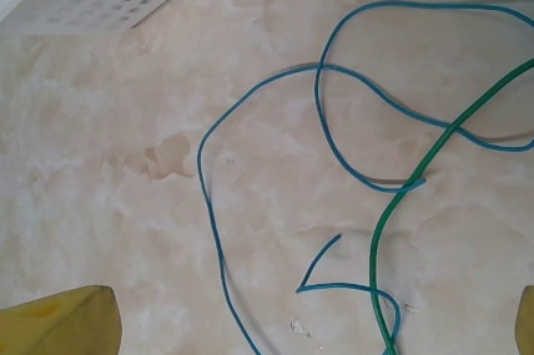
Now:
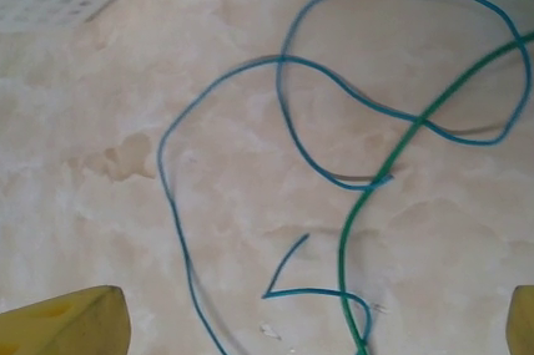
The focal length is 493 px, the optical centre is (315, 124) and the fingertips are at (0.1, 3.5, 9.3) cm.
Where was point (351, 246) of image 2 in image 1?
[383, 247]
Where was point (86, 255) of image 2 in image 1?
[122, 251]
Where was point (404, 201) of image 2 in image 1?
[436, 204]
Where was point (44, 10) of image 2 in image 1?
[96, 15]
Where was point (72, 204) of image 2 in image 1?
[111, 201]
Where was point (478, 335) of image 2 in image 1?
[505, 337]
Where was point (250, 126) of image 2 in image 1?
[287, 129]
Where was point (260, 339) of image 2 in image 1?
[289, 335]
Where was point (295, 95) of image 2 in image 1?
[332, 101]
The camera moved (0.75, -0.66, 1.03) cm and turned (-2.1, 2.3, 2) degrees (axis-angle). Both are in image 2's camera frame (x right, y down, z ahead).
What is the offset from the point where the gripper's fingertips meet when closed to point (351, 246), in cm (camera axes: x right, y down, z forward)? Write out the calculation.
In image 1: (383, 247)
Lens distortion: small
Corrected for the turn = (383, 247) rotated by (2.1, -2.3, -2) degrees = (366, 225)
Shift in y = 225 - 246 = -21 px
Pixels from centre = 225 - 124 = 101 px
Depth = (focal length × move down - pixels from centre × move ahead) / shift = (493 × (-0.66) - 101 × 1.03) / (-21) = (-325.38 - 104.03) / (-21) = -429.41 / (-21) = 20.4 cm
Right of the camera = (x - centre x) × depth / focal length = (351 - 315) × 20.4 / 493 = 1.5 cm
Down from the camera = (y - centre y) × depth / focal length = (246 - 124) × 20.4 / 493 = 5.0 cm
From the fingertips = (right, down, depth) - fingertips = (1.5, 5.0, 20.4) - (0.1, 3.5, 9.3) = (1.4, 1.5, 11.1) cm
Is that point where the fingertips would close? no
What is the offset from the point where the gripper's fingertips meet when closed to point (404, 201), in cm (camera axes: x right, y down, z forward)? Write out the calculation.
In image 1: (436, 204)
Lens distortion: small
Corrected for the turn = (436, 204) rotated by (2.1, -2.3, -2) degrees = (417, 181)
Shift in y = 181 - 201 = -20 px
Pixels from centre = 181 - 124 = 57 px
Depth = (focal length × move down - pixels from centre × move ahead) / shift = (493 × (-0.66) - 57 × 1.03) / (-20) = (-325.38 - 58.71) / (-20) = -384.09 / (-20) = 19.2 cm
Right of the camera = (x - centre x) × depth / focal length = (404 - 315) × 19.2 / 493 = 3.5 cm
Down from the camera = (y - centre y) × depth / focal length = (201 - 124) × 19.2 / 493 = 3.0 cm
From the fingertips = (right, down, depth) - fingertips = (3.5, 3.0, 19.2) - (0.1, 3.5, 9.3) = (3.4, -0.5, 9.9) cm
Is that point where the fingertips would close? no
